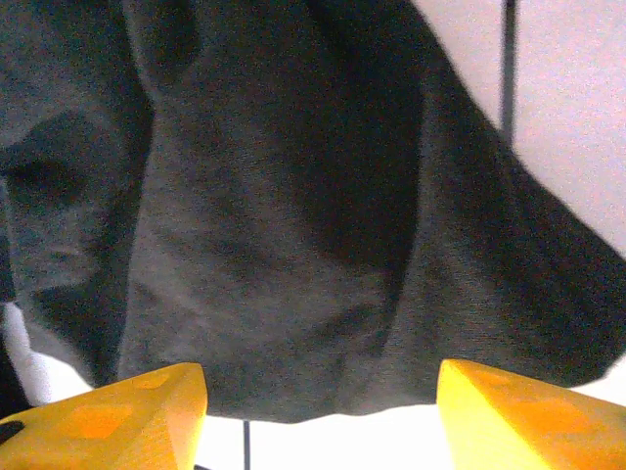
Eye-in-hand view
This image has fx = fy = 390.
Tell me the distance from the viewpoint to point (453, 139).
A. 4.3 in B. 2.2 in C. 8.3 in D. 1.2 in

A.

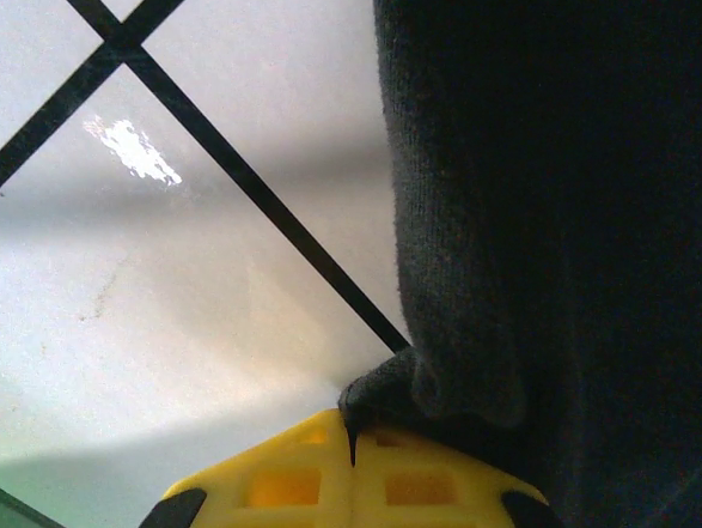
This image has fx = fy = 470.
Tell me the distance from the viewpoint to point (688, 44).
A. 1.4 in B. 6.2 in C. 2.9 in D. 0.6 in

C.

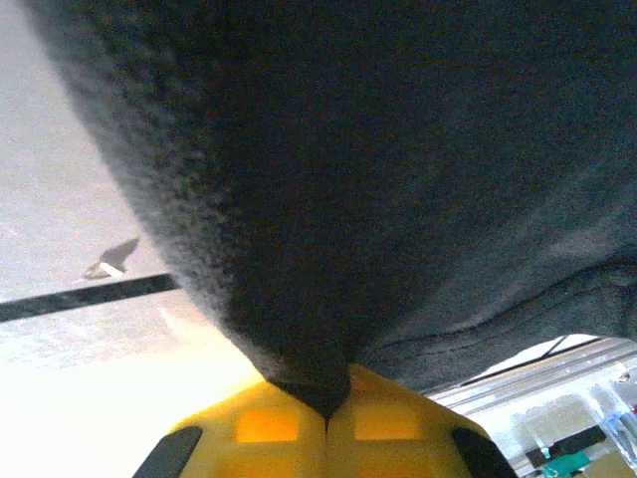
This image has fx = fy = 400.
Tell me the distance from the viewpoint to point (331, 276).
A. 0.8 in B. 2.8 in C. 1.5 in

B.

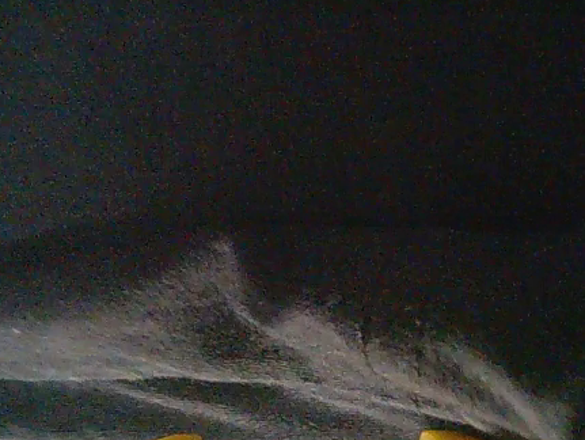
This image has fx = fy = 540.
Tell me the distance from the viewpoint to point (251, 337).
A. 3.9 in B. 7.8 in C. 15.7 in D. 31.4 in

A.

